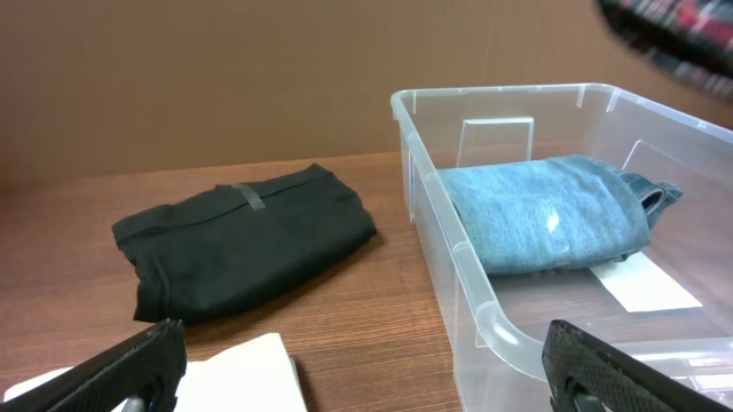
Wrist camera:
Input: If you faced the camera, which of your ears, right or left, would be farther from the black garment @ (x=222, y=252)?
Output: left
Input: Which side of the image is free of the black garment @ (x=222, y=252), right or left?
Output: right
